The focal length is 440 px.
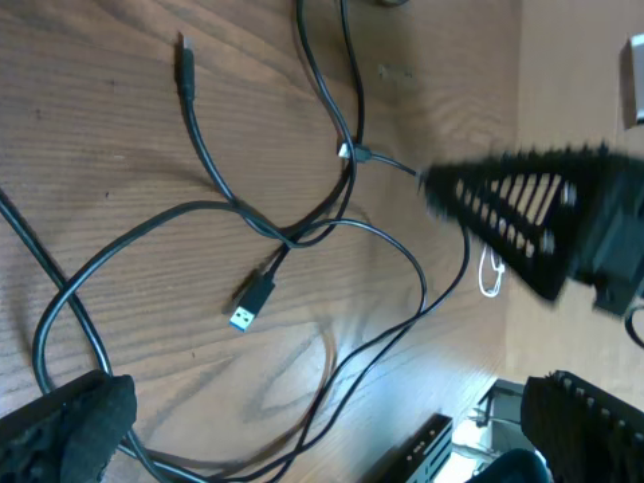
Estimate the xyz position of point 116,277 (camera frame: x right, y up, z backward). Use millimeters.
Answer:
(-104, -18, -223)

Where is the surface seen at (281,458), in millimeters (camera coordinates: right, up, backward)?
(-32, -169, -339)

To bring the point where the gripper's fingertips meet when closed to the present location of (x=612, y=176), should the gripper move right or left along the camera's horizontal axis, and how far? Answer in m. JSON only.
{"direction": "right", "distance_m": 0.108}

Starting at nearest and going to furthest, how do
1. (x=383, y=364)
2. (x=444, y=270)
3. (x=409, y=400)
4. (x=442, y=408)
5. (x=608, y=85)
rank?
(x=383, y=364) < (x=409, y=400) < (x=444, y=270) < (x=442, y=408) < (x=608, y=85)

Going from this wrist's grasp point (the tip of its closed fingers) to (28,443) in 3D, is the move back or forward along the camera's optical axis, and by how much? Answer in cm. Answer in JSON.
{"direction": "back", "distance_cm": 2.6}

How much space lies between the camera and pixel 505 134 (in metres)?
0.776

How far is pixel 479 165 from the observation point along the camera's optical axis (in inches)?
7.60

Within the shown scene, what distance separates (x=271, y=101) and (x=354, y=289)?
187 millimetres

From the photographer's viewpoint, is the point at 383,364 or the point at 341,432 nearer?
the point at 341,432

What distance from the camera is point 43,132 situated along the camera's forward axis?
19.2 centimetres

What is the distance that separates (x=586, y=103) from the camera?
763 mm

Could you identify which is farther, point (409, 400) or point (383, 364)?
point (409, 400)

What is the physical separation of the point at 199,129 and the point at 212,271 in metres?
0.086

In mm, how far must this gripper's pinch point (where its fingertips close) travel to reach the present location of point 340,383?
320

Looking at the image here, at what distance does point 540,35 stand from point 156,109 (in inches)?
31.98

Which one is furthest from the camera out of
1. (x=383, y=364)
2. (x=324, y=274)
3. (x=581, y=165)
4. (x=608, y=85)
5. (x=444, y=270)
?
(x=608, y=85)

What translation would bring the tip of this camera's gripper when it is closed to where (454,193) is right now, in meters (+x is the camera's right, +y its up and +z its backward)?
(0.060, 0.056, -0.104)

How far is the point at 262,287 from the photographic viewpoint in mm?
296

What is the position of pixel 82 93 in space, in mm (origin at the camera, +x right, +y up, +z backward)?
(-111, 69, -204)

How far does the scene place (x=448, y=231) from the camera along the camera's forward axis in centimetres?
59.0

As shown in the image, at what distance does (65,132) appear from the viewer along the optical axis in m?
0.199

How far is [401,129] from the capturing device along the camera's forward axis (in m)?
0.457

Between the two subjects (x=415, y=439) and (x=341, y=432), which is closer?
(x=341, y=432)

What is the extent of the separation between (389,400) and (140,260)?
13.72 inches

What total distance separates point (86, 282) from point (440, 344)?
0.495m

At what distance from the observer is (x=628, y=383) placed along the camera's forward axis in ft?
2.538

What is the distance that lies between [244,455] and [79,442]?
25.2 centimetres
